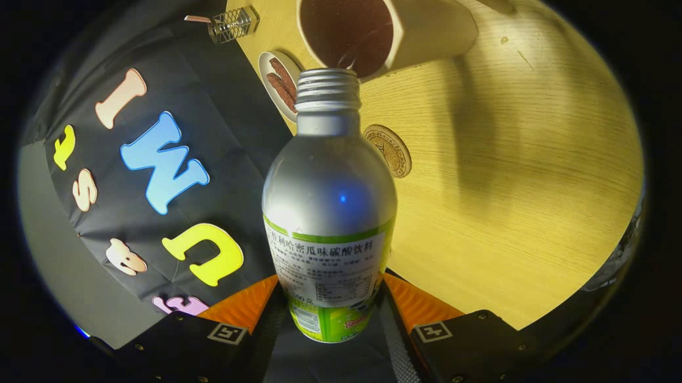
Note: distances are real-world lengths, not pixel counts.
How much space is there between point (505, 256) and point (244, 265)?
2.847ft

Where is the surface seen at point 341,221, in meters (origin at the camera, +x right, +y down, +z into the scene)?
(0.000, 0.012, 0.077)

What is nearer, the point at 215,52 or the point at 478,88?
the point at 478,88

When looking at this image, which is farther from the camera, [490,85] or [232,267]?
[232,267]

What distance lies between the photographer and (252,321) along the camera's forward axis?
0.080 meters

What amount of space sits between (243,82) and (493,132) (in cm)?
76.0

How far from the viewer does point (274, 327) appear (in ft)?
0.322

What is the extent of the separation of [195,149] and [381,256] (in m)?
0.771

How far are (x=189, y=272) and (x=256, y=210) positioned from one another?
0.476m

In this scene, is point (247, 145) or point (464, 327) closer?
point (464, 327)

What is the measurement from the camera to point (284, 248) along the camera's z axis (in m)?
0.087

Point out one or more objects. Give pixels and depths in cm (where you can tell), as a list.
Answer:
- silver bottle (329, 196): 7.6 cm
- small white dish (279, 83): 41.6 cm
- clear glass holder (232, 24)
- white cup (377, 22)
- round brown coaster (390, 150): 33.5 cm
- wooden table (529, 164)

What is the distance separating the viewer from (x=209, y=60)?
0.532 m

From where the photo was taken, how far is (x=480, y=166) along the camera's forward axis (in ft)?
0.699

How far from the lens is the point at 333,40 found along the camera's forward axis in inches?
5.07

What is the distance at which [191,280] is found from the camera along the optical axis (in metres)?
0.706

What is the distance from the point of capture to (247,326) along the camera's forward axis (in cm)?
7.5

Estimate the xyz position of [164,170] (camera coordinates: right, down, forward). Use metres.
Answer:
(-0.647, -0.089, 0.592)
